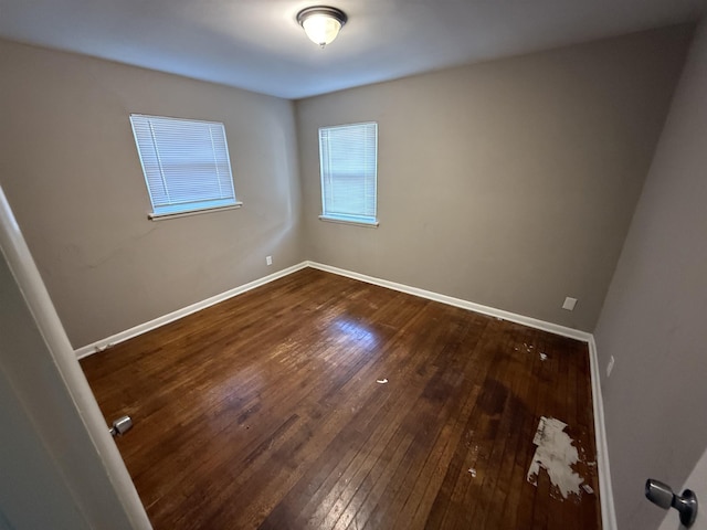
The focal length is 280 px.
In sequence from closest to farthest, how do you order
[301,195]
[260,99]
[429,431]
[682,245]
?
[682,245] → [429,431] → [260,99] → [301,195]

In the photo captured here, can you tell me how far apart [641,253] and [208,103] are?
12.3 ft

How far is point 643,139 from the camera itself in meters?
1.94

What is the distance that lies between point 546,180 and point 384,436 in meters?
2.34

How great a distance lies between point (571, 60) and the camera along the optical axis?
80.7 inches

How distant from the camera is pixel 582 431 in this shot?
66.3 inches

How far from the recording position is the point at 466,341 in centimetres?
251

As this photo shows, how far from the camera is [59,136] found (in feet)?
6.75

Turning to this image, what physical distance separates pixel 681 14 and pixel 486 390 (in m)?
2.52

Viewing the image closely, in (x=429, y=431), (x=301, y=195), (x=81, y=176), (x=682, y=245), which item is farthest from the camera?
(x=301, y=195)

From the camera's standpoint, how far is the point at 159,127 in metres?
2.54

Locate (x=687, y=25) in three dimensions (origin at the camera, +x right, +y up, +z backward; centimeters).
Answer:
(202, 145, -170)

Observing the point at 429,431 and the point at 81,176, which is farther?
the point at 81,176

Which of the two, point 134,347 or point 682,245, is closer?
point 682,245

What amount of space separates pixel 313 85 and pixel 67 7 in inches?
76.7

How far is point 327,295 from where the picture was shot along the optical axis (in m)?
3.42

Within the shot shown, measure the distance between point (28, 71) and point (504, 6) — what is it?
3.01 m

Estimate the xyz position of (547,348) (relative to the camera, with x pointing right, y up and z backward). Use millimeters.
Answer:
(1657, -713, -2402)

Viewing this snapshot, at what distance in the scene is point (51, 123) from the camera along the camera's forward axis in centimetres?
201

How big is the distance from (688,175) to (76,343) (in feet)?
13.6

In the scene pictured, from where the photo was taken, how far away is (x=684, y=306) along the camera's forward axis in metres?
1.08

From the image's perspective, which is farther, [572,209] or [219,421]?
[572,209]

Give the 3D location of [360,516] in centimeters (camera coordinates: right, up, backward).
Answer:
(3, -116, -129)
